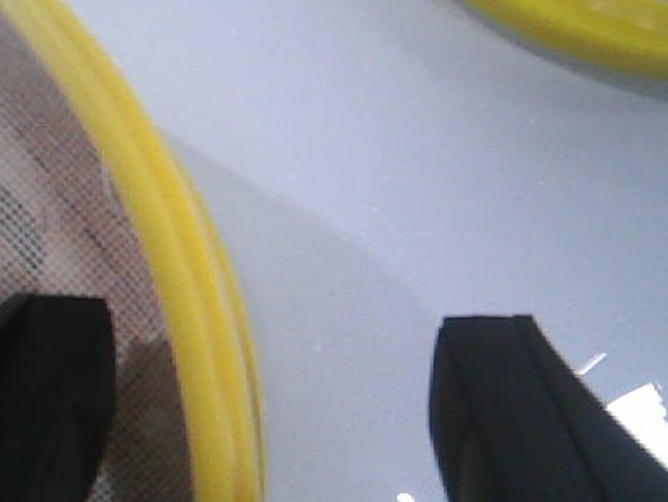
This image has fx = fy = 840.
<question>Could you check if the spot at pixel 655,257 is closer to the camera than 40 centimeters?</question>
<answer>Yes</answer>
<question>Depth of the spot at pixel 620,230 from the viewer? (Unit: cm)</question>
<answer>23.8 centimeters.</answer>
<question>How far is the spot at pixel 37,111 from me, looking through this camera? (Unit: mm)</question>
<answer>147 millimeters from the camera.</answer>
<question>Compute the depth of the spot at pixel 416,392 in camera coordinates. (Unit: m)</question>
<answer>Its depth is about 0.229 meters.</answer>
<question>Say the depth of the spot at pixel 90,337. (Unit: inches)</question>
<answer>Approximately 4.2 inches.</answer>
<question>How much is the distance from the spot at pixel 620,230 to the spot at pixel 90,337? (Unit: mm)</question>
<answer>I'd say 172 millimeters.</answer>
